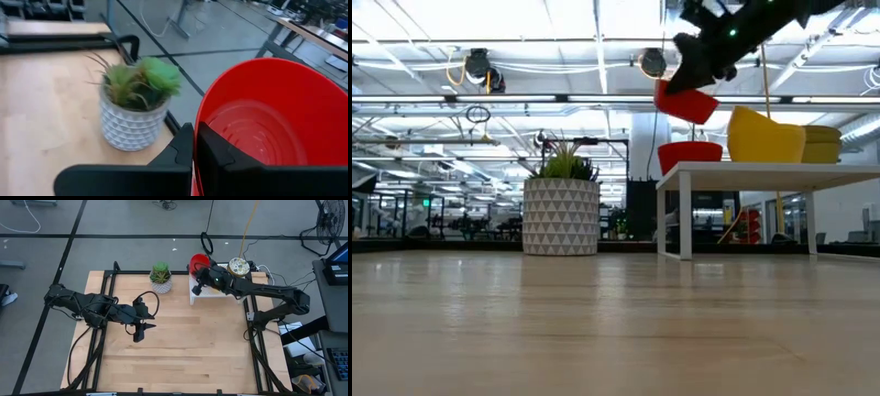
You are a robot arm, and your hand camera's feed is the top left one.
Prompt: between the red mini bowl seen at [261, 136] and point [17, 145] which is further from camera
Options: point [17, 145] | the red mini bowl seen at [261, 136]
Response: point [17, 145]

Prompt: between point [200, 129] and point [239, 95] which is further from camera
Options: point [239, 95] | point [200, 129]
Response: point [239, 95]

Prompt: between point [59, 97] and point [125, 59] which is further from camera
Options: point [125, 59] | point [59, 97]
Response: point [125, 59]

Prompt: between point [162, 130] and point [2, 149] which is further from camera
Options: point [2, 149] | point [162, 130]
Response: point [162, 130]

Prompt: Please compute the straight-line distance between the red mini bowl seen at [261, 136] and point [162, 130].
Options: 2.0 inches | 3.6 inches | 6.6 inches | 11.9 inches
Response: 11.9 inches

